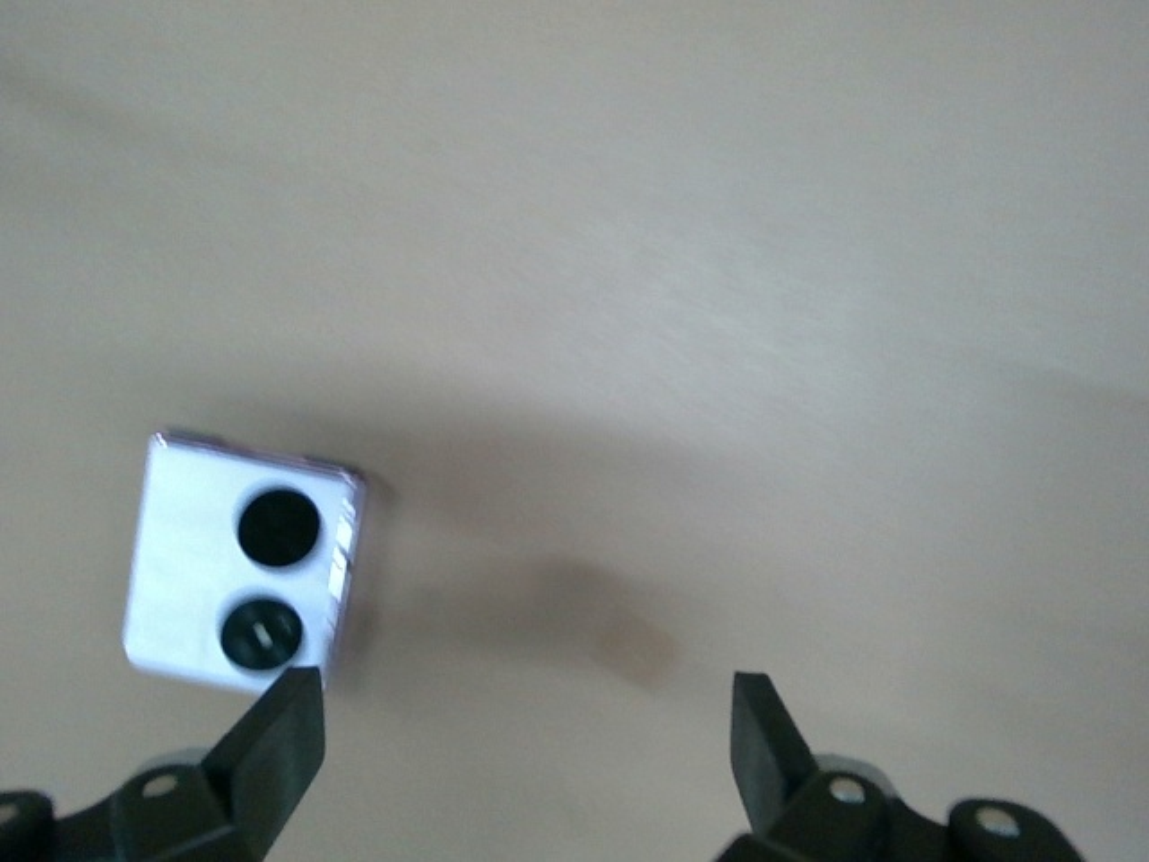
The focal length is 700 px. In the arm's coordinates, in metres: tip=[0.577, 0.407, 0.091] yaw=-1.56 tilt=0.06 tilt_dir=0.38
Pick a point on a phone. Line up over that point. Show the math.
Phone: pixel (245, 562)
Going straight down, the gripper lands at: (554, 577)
Gap right in the picture ≈ -0.106 m
Gap up in the picture ≈ 0.012 m
Picture right, in the arm's axes = (cos(yaw), sin(yaw)) = (cos(-1.56), sin(-1.56)) = (0.011, -1.000)
Picture up, in the arm's axes = (-sin(yaw), cos(yaw)) = (1.000, 0.011)
Move = gap right × picture right + gap up × picture up = -0.106 × (0.011, -1.000) + 0.012 × (1.000, 0.011) = (0.011, 0.106) m
Goal = tip + move = (0.577, 0.407) + (0.011, 0.106) = (0.588, 0.513) m
Length of the move = √(0.011² + 0.106²) = 0.107 m
Lined up already (within 0.02 m)? 0.107 ≥ 0.02, so no
